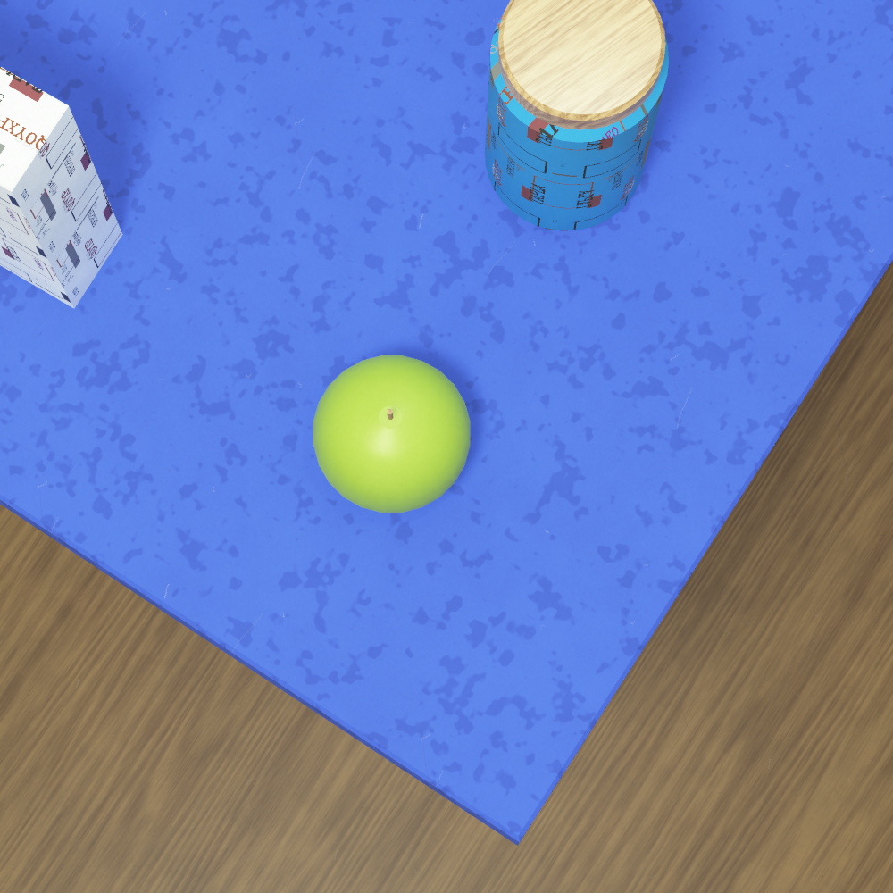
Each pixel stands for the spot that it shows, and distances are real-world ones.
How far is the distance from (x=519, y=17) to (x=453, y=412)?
176 mm

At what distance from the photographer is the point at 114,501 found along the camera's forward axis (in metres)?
1.113

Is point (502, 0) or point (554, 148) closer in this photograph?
point (554, 148)

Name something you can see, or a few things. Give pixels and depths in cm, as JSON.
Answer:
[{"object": "jar", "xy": [572, 106], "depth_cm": 99.9}]

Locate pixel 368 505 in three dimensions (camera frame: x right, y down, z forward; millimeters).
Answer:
(-35, 26, 1076)

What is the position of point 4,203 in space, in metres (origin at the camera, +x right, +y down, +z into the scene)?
(-0.181, -0.100, 0.996)

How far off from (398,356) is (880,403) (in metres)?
1.039

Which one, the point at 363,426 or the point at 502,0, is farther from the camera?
the point at 502,0

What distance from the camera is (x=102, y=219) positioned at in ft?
3.601

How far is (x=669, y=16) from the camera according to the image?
1.166 meters

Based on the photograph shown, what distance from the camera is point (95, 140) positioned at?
1151 millimetres

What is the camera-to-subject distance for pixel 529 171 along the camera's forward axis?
106.9 centimetres

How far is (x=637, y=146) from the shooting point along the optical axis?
105.6 centimetres

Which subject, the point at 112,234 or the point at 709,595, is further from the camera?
the point at 709,595

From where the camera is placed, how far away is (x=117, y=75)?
115.8 centimetres

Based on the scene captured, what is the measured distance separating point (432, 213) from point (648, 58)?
0.571 feet

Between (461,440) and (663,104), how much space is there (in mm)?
206

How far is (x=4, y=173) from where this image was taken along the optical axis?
0.967 m
